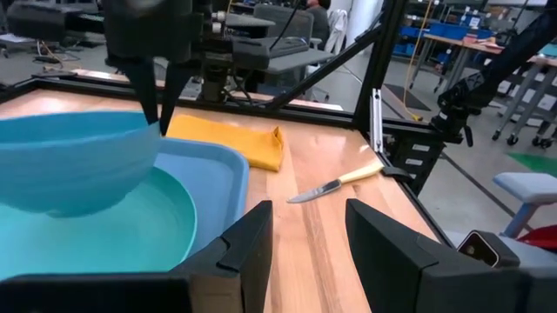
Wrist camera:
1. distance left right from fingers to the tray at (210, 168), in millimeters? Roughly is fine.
Left: 120 millimetres
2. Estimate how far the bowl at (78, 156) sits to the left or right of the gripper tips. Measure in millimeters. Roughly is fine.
Left: 159 millimetres
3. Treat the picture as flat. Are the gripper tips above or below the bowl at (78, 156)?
Below
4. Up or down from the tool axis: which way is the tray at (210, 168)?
Down
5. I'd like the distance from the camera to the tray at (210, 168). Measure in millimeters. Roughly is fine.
434 millimetres
